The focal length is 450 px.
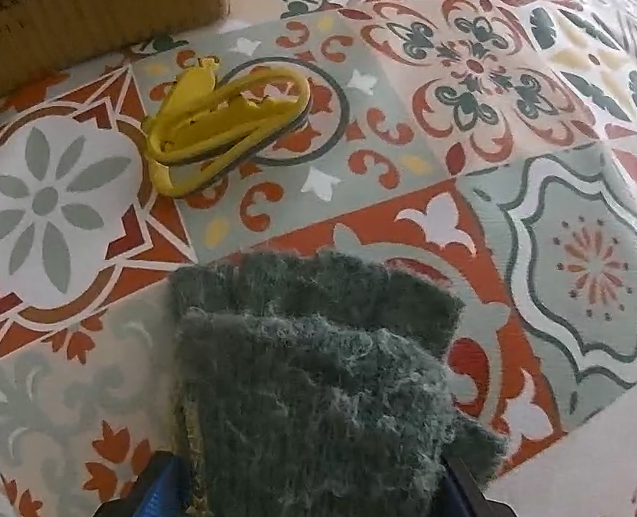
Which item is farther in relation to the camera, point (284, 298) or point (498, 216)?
point (498, 216)

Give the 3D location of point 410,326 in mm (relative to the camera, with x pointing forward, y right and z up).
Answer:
(121, 26, -18)

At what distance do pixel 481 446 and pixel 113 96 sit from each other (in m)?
0.181

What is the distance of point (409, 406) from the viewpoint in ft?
0.327

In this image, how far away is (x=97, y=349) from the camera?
12.5cm

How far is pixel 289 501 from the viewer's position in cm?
9.0

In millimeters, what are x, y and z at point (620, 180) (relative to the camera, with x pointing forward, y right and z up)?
(171, 139, 44)

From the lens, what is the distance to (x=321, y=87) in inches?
6.50

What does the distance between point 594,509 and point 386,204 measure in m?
0.136

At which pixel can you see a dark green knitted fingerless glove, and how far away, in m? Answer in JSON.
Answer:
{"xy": [312, 434], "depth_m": 0.095}

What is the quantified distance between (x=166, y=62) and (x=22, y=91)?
0.068 metres

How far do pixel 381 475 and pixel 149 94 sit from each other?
15.6cm

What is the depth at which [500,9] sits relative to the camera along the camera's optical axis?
202 mm

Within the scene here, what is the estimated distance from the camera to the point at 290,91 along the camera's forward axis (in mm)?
164

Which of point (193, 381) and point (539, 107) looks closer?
point (193, 381)

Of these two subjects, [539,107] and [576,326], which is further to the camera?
[539,107]

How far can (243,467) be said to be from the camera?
9.2 cm

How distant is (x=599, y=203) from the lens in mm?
164
